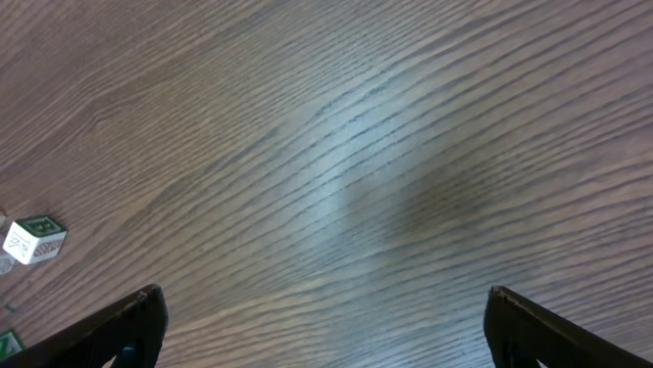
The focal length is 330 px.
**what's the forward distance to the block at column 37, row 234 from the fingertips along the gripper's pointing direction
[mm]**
174

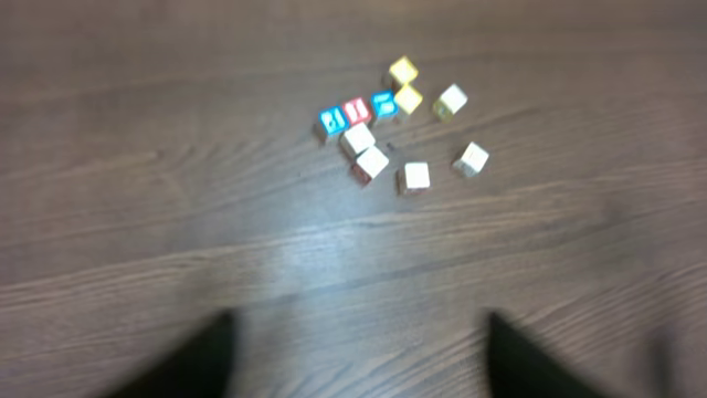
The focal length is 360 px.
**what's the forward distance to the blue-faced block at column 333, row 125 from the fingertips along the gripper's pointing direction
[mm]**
361

